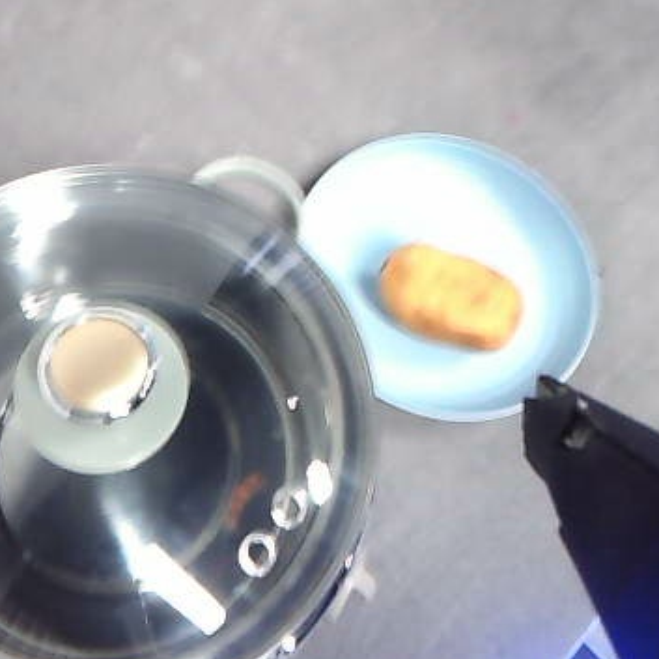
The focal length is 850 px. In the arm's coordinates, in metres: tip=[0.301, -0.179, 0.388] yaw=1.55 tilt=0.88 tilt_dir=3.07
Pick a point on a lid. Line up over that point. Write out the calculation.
Lid: at (150, 357)
Spot straight below the gripper: (207, 632)
Gap right in the image: about -0.028 m
Gap up in the image: about 0.084 m
Image right, in the arm's axes = (cos(yaw), sin(yaw)) = (cos(1.55), sin(1.55)) = (0.021, 1.000)
Image up, in the arm's axes = (-sin(yaw), cos(yaw)) = (-1.000, 0.021)
Move = gap right * image right + gap up * image up = -0.028 * (0.021, 1.000) + 0.084 * (-1.000, 0.021) = (-0.085, -0.026) m
Goal = tip + move = (0.301, -0.179) + (-0.085, -0.026) = (0.216, -0.205) m
Length of the move = sqrt((-0.085)^2 + (-0.026)^2) = 0.089 m
Lined up before the move (within 0.02 m)? 0.089 >= 0.02, so no
